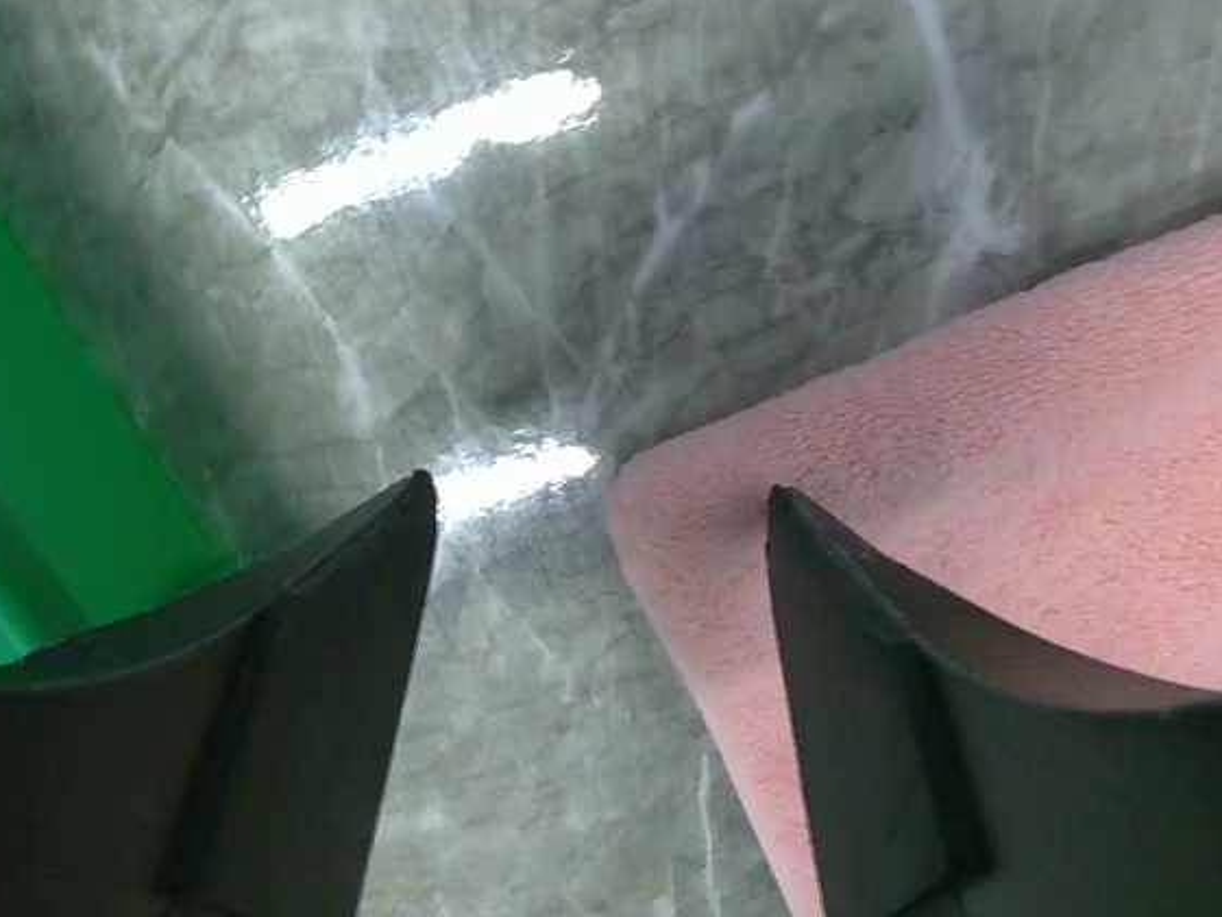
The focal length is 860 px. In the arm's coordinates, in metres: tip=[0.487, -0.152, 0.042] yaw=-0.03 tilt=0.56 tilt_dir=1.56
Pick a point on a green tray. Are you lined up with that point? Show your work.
Green tray: at (66, 530)
Spot straight below the gripper: (607, 446)
Error right in the picture ~ -0.085 m
Error up in the picture ~ 0.000 m
Picture right, in the arm's axes = (cos(yaw), sin(yaw)) = (cos(-0.03), sin(-0.03)) = (1.000, -0.030)
Picture up, in the arm's axes = (-sin(yaw), cos(yaw)) = (0.030, 1.000)
Move = error right * picture right + error up * picture up = -0.085 * (1.000, -0.030) + 0.000 * (0.030, 1.000) = (-0.085, 0.003) m
Target = tip + move = (0.487, -0.152) + (-0.085, 0.003) = (0.402, -0.149) m
Distance to move = sqrt((-0.085)**2 + 0.003**2) = 0.085 m
Lined up (within 0.02 m)? 0.085 >= 0.02, so no
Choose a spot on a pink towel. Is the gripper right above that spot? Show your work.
Pink towel: at (1098, 454)
Spot straight below the gripper: (607, 446)
Error right in the picture ~ 0.094 m
Error up in the picture ~ 0.004 m
Picture right, in the arm's axes = (cos(yaw), sin(yaw)) = (cos(-0.03), sin(-0.03)) = (1.000, -0.030)
Picture up, in the arm's axes = (-sin(yaw), cos(yaw)) = (0.030, 1.000)
Move = error right * picture right + error up * picture up = 0.094 * (1.000, -0.030) + 0.004 * (0.030, 1.000) = (0.094, 0.001) m
Target = tip + move = (0.487, -0.152) + (0.094, 0.001) = (0.581, -0.151) m
Distance to move = sqrt(0.094**2 + 0.001**2) = 0.094 m
Lined up (within 0.02 m)? 0.094 >= 0.02, so no
